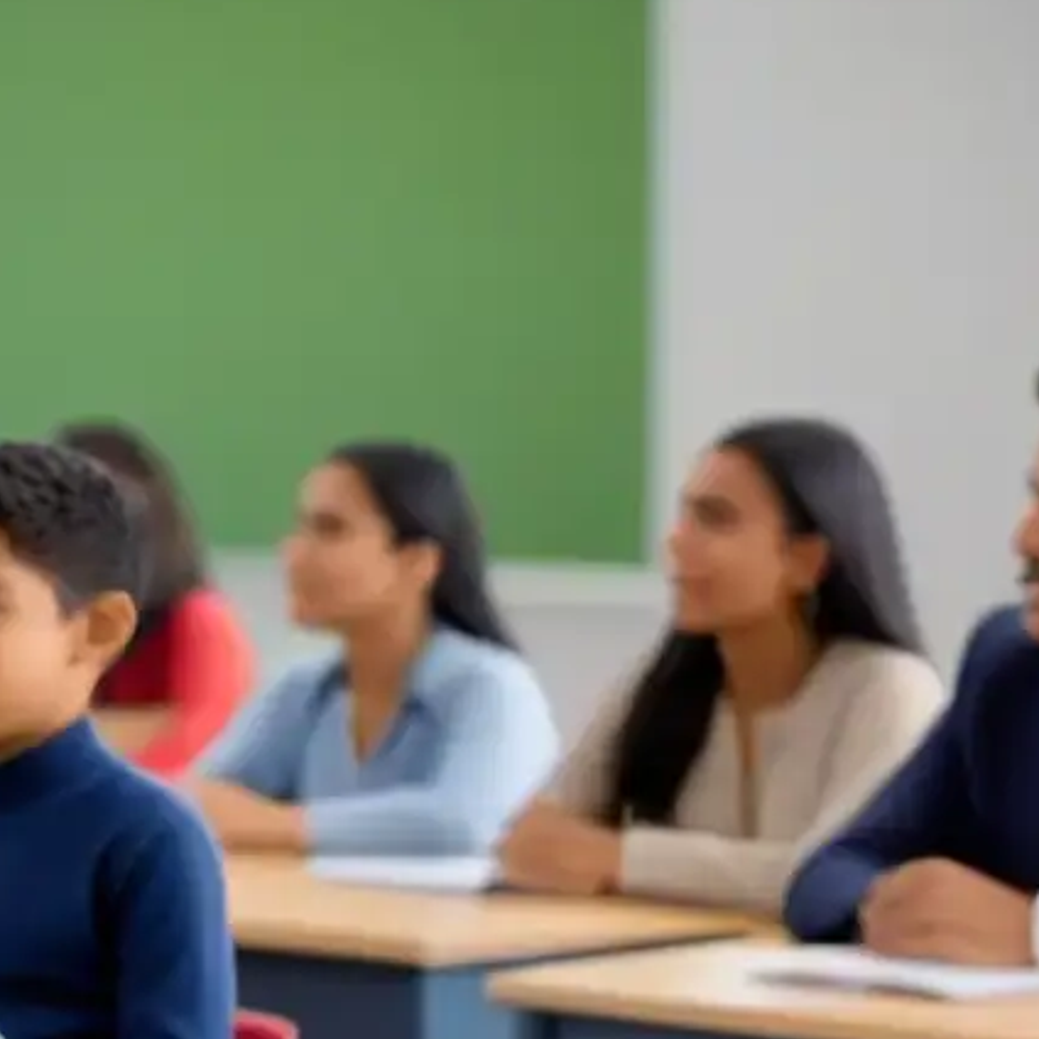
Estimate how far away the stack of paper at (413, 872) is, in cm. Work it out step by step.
Edge pixels: (313, 874), (499, 874)
True size ≈ 22.0 cm
Apparent size = 499 - 313 = 186 px
Focal length ≈ 4010 px
Depth = focal length · true size / apparent size = 4010 · 22.0 / 186 = 474.3 cm
